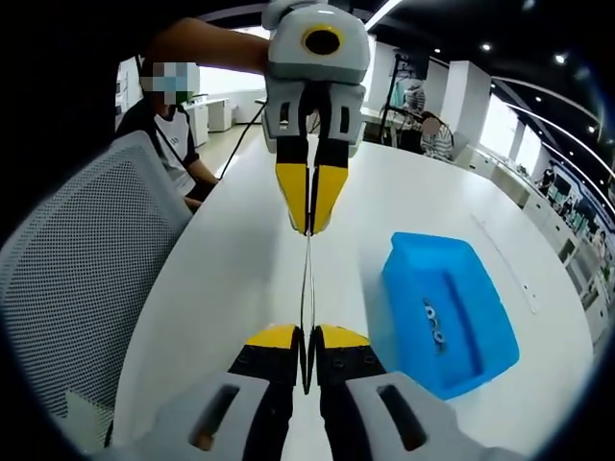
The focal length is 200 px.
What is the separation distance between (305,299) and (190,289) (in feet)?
0.39

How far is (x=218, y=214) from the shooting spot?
27.8cm

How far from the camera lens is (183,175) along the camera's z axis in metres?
0.68

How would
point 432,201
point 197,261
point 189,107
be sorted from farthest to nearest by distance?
point 189,107 → point 432,201 → point 197,261

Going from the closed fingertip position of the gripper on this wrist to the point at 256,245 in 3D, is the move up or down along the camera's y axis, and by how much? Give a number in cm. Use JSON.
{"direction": "up", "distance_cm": 4.9}

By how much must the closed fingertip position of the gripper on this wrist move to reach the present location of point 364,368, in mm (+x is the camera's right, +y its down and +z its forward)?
(18, -10, -61)

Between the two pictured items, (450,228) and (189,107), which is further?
(189,107)

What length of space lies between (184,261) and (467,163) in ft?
14.18

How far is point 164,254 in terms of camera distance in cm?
22.5

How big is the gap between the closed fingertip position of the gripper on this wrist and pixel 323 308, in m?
0.06

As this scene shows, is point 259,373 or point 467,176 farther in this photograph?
point 467,176

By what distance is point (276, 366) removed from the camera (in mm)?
66

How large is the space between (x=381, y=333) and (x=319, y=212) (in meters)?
0.13

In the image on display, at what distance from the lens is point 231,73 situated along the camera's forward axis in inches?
122.15

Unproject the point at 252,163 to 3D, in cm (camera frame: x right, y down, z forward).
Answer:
(-12.9, -16.2, 43.2)

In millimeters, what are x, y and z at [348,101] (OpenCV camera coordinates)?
(31, -106, 134)

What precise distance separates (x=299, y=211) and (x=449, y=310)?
0.20 metres

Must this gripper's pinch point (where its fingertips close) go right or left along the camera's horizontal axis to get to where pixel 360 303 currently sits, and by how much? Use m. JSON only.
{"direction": "right", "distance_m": 0.048}

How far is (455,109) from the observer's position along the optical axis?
8.521 feet

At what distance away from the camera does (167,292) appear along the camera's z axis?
170 mm

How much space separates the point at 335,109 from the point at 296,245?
160 mm

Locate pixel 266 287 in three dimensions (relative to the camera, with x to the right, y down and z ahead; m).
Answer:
(-0.042, 0.053, 0.196)

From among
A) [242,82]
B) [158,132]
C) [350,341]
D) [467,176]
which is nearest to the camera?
[350,341]

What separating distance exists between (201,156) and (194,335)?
3.00 m

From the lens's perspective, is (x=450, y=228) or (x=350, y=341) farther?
(x=450, y=228)

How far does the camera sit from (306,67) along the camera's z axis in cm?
11.5

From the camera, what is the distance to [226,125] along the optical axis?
3.55 m
